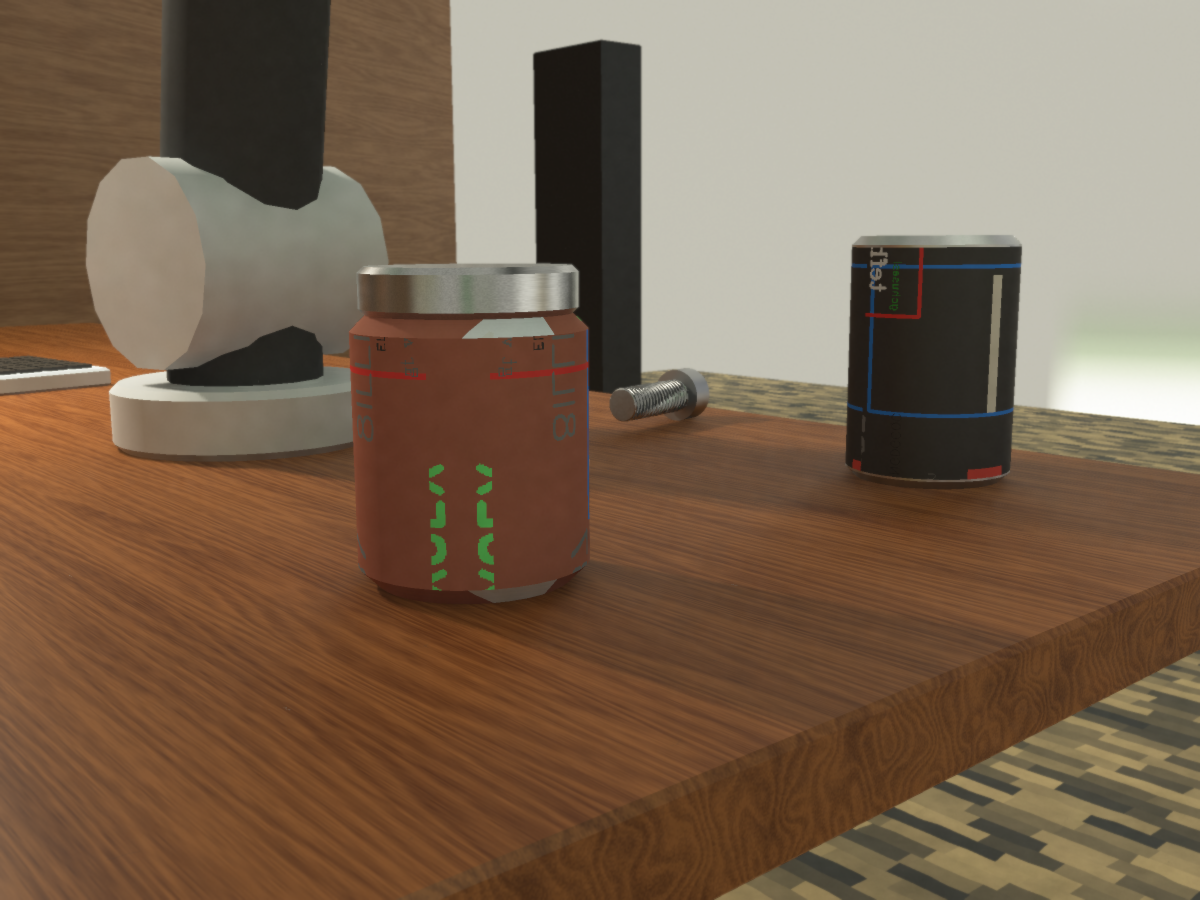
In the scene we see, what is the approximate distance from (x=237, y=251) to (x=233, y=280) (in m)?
0.014

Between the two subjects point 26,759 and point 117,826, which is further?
point 26,759

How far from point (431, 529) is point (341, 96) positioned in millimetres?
4605

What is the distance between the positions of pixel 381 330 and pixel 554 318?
5.2 centimetres

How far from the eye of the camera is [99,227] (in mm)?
632

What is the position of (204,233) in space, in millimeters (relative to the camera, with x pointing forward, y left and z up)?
(581, 190, 104)

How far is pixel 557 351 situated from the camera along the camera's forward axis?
361 millimetres

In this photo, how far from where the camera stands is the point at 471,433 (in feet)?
1.155

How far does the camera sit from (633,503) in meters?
0.506

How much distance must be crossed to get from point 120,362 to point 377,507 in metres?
0.845

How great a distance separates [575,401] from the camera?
37.1 cm

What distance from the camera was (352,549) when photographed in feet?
1.422

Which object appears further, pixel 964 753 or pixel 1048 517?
pixel 1048 517

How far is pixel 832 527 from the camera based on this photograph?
46.2cm

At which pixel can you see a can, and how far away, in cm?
[932,359], 51.9 cm

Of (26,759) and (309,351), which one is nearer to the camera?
(26,759)

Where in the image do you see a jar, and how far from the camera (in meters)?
(470,430), 0.352 meters

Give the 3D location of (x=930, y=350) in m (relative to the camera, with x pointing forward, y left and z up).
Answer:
(0.518, -0.142, 0.043)

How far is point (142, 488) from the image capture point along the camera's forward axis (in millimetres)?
543
